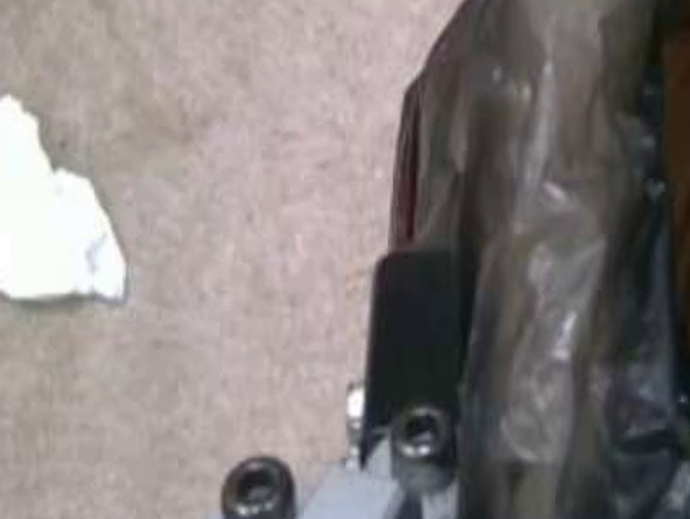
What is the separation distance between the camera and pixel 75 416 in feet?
1.361

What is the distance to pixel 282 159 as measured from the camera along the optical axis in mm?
485

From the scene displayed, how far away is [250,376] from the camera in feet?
1.394

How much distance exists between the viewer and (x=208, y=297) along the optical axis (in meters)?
0.445

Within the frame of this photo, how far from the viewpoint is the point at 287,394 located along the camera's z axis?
419mm

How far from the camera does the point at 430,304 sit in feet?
0.393

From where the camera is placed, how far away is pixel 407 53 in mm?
520

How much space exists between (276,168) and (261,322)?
76 mm

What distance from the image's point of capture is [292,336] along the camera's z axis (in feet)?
1.426

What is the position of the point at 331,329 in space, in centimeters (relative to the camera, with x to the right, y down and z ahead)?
(-0.6, 2.6, 43.4)

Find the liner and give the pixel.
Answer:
(568, 138)

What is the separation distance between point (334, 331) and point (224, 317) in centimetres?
5.6

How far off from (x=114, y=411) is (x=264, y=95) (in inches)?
6.56

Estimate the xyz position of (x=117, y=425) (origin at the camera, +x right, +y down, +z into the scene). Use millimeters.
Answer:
(-105, 58, 412)
